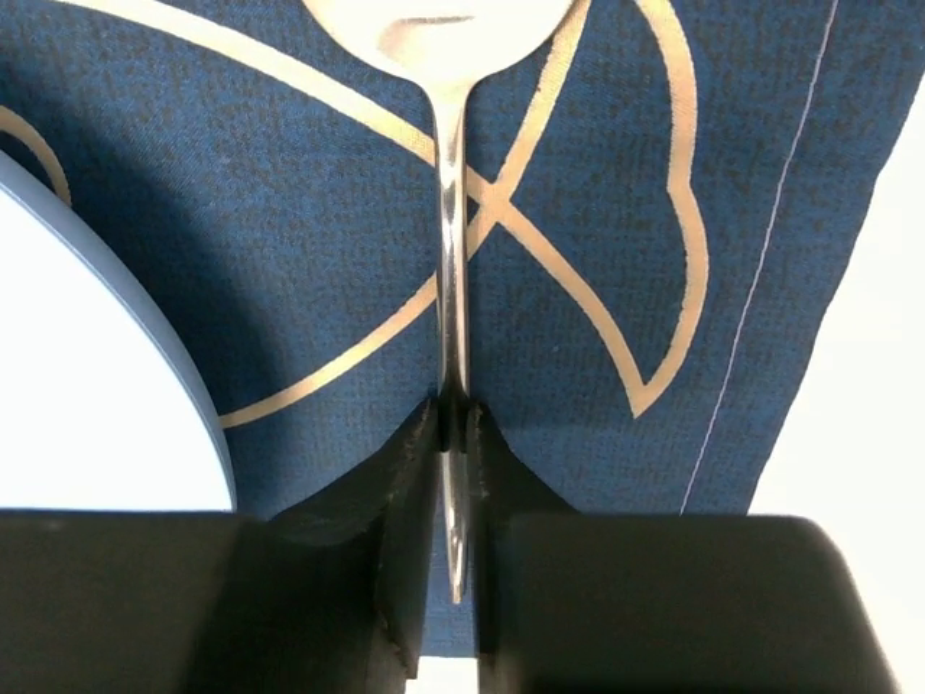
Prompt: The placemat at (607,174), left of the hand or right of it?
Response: right

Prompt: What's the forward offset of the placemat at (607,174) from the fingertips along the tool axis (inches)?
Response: 0.6 inches

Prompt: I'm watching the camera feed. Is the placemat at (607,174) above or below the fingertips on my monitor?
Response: above

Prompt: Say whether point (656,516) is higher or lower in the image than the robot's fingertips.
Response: lower

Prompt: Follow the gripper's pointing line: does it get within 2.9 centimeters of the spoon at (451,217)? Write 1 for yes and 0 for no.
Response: 0

